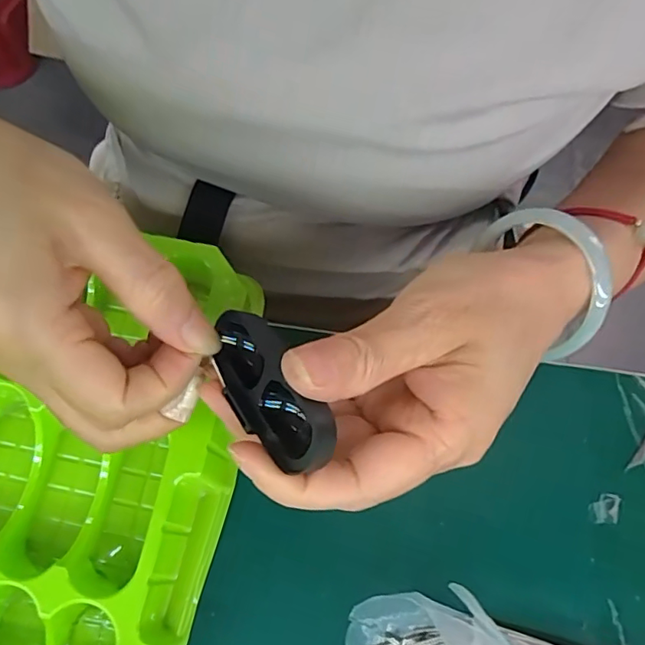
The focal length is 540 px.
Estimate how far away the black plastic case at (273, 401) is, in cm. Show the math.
Endpoints: (218, 317), (320, 469)
True span ≈ 5.8 cm
Span in pixels = √((320 - 218)² + (469 - 317)²) = 183 px
Depth = focal length × true span / span in pixels = 540 × 5.8 / 183 = 17.1 cm
